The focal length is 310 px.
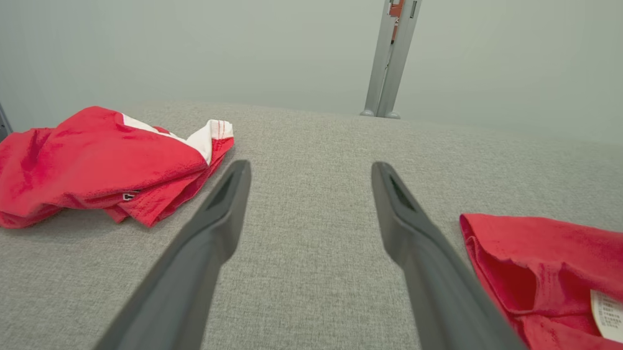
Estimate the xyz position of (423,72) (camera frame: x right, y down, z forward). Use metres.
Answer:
(0.267, -0.247, 0.717)

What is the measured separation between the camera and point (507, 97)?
0.751m

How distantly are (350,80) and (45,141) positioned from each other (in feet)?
1.995

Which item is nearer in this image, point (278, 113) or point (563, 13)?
point (278, 113)

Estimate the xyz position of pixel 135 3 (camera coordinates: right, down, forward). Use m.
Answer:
(-0.384, -0.374, 0.614)

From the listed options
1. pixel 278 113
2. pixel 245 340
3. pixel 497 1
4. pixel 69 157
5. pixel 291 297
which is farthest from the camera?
pixel 497 1

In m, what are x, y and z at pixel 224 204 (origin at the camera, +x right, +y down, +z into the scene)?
(-0.024, 0.008, 0.083)

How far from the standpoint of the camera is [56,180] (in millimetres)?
217

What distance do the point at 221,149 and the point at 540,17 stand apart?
0.752 metres

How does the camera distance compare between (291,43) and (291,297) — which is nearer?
(291,297)

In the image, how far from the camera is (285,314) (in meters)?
0.193

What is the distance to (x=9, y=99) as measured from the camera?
2.409ft

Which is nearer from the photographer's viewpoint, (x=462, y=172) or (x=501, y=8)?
(x=462, y=172)

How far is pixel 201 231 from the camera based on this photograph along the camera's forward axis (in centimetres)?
7.5

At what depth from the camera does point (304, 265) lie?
22.0cm

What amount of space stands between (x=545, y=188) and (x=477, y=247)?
0.155m

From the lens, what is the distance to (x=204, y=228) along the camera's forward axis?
0.076 metres

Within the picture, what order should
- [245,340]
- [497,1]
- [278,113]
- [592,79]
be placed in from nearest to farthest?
[245,340], [278,113], [497,1], [592,79]

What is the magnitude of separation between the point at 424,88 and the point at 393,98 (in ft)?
0.253

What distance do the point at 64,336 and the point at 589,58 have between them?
1021 mm

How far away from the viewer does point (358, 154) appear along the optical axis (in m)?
0.339

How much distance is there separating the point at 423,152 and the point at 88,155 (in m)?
0.335

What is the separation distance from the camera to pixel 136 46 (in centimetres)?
66.9
